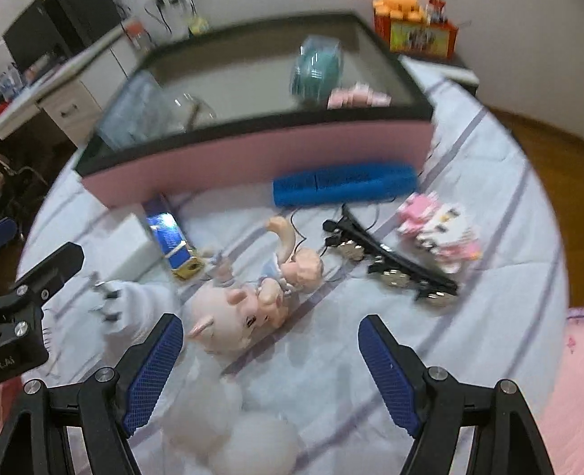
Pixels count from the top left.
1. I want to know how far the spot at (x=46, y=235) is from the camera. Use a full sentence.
From the viewpoint of this photo, the spot at (x=46, y=235) is 214 mm away.
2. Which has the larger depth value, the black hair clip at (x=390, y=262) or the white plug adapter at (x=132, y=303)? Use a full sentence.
Of the two, the black hair clip at (x=390, y=262) and the white plug adapter at (x=132, y=303), the farther is the black hair clip.
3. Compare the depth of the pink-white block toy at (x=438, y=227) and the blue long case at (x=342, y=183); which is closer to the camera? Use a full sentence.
The pink-white block toy at (x=438, y=227) and the blue long case at (x=342, y=183) differ in depth, and the closer of them is the pink-white block toy.
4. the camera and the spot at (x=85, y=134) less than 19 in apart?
no
